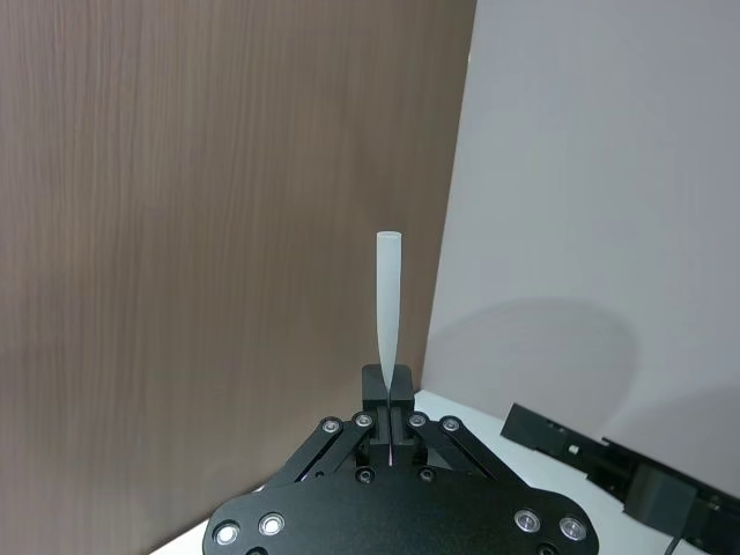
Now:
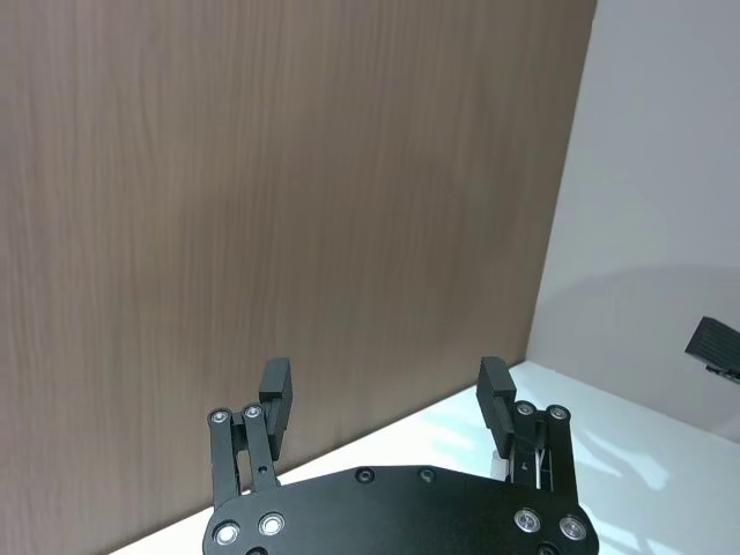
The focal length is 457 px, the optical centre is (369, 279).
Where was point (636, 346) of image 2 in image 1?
[515, 373]
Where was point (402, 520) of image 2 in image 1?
on the gripper
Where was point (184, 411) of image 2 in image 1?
[35, 503]
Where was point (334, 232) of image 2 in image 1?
[209, 295]
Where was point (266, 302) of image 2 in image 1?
[133, 374]
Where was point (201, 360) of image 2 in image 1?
[56, 445]
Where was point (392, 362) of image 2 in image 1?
[281, 413]
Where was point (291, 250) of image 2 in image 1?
[160, 317]
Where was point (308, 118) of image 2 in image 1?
[172, 185]
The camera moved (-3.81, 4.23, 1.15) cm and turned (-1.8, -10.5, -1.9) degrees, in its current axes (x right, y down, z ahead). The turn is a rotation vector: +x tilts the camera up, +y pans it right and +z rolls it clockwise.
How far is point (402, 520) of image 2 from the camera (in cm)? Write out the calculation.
Match in image 1: it moves with the camera, so can't triangulate
Depth by eye ~ 12.3 cm
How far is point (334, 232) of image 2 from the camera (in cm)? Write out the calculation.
Match in image 1: (209, 295)
Lens distortion: small
Corrected for the turn = (209, 295) rotated by (1.8, 10.5, 1.9) degrees = (298, 276)
Shift in y = 276 - 232 = 44 px
Pixels from centre = 276 - 279 = -3 px
Depth = (focal length * move down - pixels from centre * move ahead) / shift = (457 * 4.23 - (-3) * 1.15) / 44 = (1933.11 - (-3.45)) / 44 = 1936.56 / 44 = 44.0 cm
